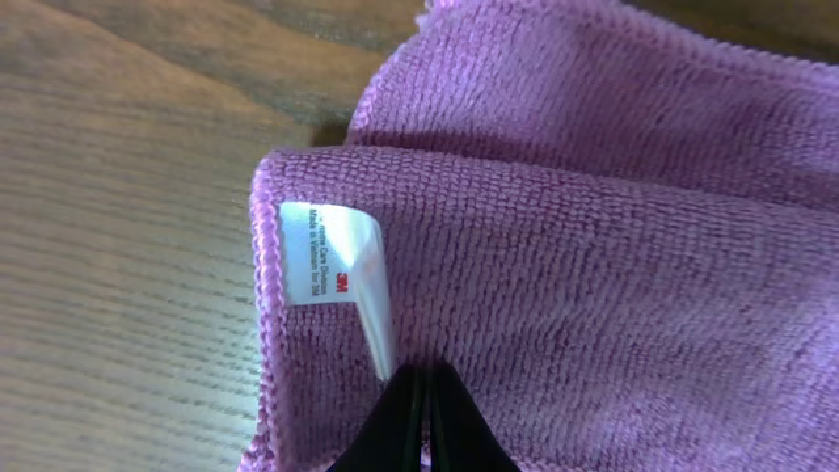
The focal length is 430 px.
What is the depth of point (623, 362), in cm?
9.8
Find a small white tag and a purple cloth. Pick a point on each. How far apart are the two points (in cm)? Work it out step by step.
Small white tag: pixel (333, 247), depth ≈ 9.3 cm
Purple cloth: pixel (586, 161), depth ≈ 9.7 cm
Offset in the image plane ≈ 6.0 cm
Depth offset = 9.7 - 9.3 = 0.4 cm
Distance = √(offset in the image plane² + depth offset²) = √(6.0² + 0.4²) = 6.0 cm
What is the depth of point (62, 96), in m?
0.105
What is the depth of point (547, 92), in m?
0.093
